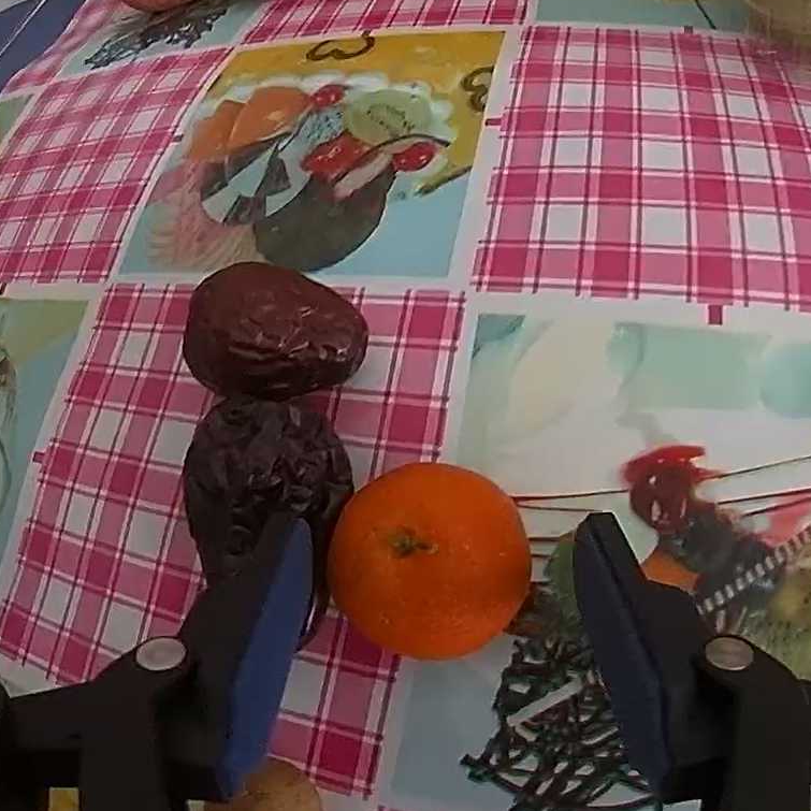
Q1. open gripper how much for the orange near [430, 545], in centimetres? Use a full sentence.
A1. The width across the orange near [430, 545] works out to 3.8 centimetres.

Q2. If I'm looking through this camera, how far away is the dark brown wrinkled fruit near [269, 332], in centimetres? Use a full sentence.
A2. In this image, the depth of the dark brown wrinkled fruit near [269, 332] is roughly 14.5 centimetres.

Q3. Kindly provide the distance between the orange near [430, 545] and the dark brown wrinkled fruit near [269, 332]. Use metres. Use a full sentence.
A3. The distance of the orange near [430, 545] from the dark brown wrinkled fruit near [269, 332] is about 0.063 metres.

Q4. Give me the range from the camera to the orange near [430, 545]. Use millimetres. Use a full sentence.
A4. The depth of the orange near [430, 545] is 113 millimetres.

